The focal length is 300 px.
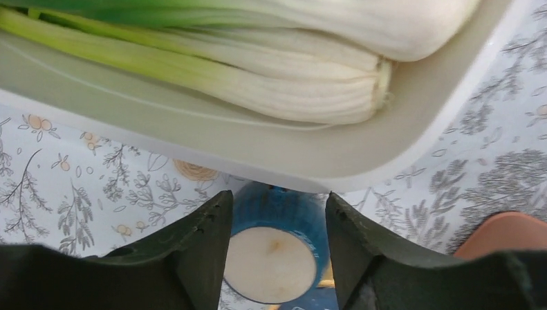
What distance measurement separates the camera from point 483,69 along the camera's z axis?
0.122 metres

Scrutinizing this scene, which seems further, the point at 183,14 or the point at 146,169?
the point at 146,169

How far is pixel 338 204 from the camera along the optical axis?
0.122 m

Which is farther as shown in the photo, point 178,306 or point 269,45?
point 269,45

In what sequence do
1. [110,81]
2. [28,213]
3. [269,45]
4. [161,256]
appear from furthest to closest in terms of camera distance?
[28,213] → [110,81] → [269,45] → [161,256]

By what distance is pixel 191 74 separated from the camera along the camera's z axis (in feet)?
0.555

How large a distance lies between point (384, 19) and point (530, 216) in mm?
204

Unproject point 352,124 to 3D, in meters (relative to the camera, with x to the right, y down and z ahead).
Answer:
(0.044, -0.017, 0.166)

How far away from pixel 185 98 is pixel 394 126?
0.121m

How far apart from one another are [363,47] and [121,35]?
0.436 feet

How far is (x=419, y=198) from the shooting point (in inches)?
8.96

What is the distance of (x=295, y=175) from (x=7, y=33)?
0.188 metres

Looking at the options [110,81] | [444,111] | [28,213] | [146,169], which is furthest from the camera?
[28,213]

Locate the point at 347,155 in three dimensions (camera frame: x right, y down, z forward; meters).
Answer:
(0.039, 0.000, 0.157)

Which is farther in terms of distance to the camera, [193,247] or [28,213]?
[28,213]

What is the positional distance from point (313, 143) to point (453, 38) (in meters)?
0.084

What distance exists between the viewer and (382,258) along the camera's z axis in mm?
70

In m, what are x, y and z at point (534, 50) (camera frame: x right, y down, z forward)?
(0.166, -0.066, 0.184)

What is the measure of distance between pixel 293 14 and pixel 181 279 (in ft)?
0.376

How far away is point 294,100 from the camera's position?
0.162 metres

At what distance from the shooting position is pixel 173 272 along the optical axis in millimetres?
69

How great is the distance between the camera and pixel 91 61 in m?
0.179

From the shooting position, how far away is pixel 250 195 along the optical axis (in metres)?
0.203
